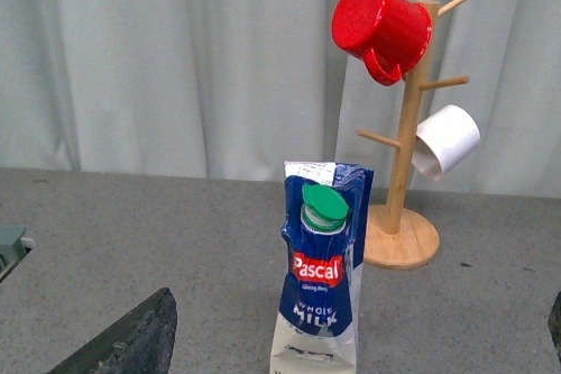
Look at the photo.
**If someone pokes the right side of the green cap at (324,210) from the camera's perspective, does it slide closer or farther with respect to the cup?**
Farther

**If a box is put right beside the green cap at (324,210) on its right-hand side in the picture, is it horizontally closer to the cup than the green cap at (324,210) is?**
Yes

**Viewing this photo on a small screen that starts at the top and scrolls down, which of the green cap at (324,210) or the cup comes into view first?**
The cup

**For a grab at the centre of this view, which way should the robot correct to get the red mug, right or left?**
Right

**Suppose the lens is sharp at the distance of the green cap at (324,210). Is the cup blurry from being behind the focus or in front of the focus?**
Behind the focus

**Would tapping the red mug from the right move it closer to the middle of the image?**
Yes

